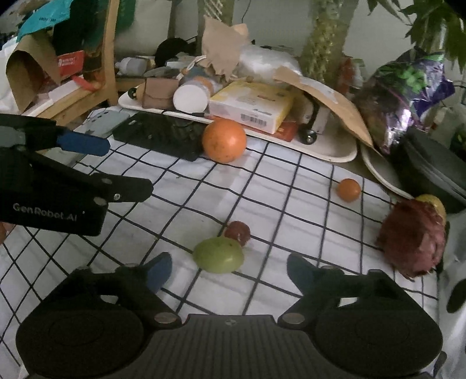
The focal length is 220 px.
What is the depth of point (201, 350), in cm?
4.2
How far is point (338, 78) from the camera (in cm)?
52.7
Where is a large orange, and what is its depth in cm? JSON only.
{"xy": [224, 140], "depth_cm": 23.0}
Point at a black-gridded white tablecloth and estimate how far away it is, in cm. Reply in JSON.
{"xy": [291, 204], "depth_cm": 22.0}
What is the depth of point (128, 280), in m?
0.075
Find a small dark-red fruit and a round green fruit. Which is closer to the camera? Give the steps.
Small dark-red fruit: pixel (237, 231), depth ~ 17.8 cm
Round green fruit: pixel (218, 254), depth ~ 15.6 cm
Depths: 15.6 < 17.8
Closer: round green fruit
